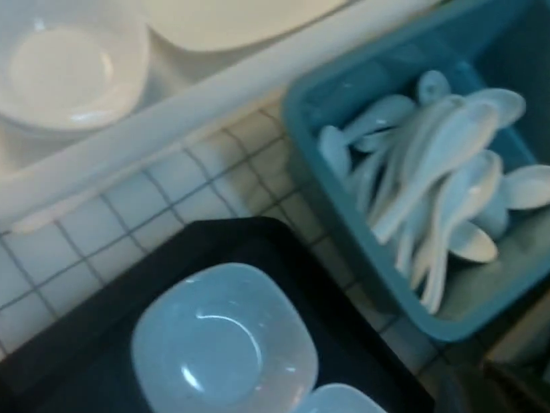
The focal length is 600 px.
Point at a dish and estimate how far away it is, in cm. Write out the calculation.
Location: (225, 362)
Opposite edges: (154, 412), (291, 303)
Span in pixels = sqrt((291 - 154)**2 + (412 - 303)**2) = 175 px
Physical span ~ 12.7 cm
Distance from the camera = focal length * physical span / span in pixels = 600 * 12.7 / 175 = 43.5 cm
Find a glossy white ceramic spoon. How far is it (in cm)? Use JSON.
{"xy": [466, 129], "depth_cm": 50.7}
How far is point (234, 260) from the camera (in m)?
0.479
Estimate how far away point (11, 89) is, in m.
0.442
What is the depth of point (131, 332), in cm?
43.4
